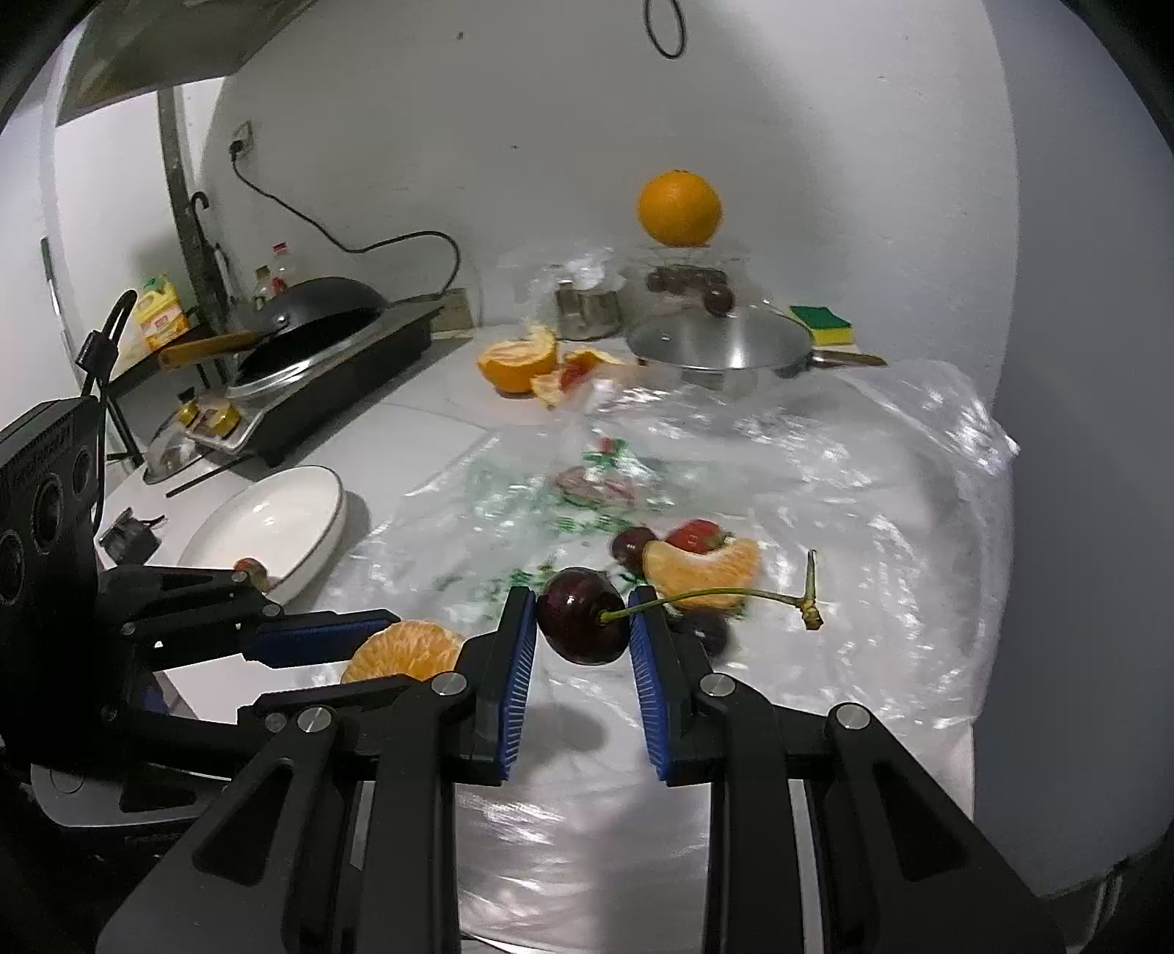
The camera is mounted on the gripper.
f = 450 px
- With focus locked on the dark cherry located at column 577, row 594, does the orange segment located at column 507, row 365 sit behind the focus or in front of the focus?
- Behind the focus
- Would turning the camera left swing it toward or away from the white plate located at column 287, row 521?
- Toward
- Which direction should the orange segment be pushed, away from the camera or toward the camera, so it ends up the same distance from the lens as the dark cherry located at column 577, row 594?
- Toward the camera
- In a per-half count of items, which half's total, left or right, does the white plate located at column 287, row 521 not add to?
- Right
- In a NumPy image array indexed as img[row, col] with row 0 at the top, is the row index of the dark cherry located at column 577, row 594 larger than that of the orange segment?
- Yes
